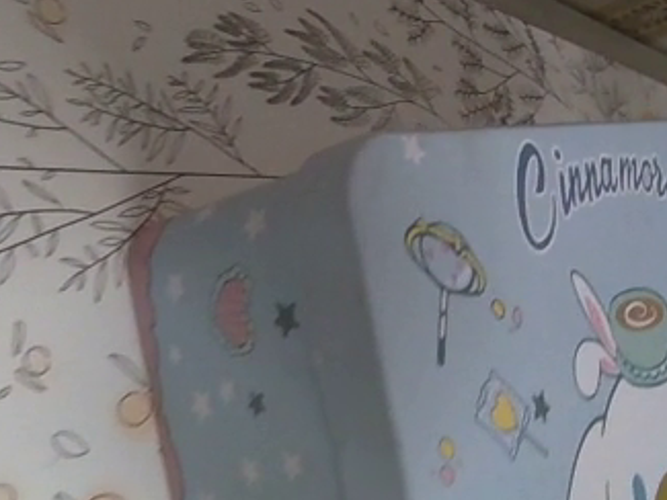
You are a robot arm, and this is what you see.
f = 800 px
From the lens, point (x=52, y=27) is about 18.3 centimeters away.
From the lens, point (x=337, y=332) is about 13.9 centimeters away.
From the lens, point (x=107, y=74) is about 19.2 centimeters away.
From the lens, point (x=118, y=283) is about 18.5 centimeters away.
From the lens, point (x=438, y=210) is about 14.8 centimeters away.
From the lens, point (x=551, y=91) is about 34.7 centimeters away.
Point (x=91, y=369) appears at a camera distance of 17.6 centimeters.
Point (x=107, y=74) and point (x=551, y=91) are 21.5 centimeters apart.
